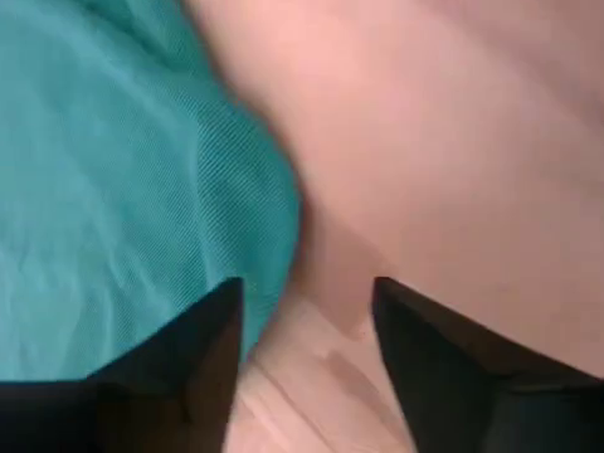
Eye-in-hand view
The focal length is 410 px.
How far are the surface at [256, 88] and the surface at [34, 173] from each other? Around 15.5 cm.
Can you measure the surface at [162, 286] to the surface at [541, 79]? Around 15.7 cm, point to point.
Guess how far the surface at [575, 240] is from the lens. Around 10.8 cm.
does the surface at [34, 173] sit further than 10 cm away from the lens yes
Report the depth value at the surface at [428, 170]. Approximately 12.2 cm.
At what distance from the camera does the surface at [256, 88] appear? Close to 14.6 cm.
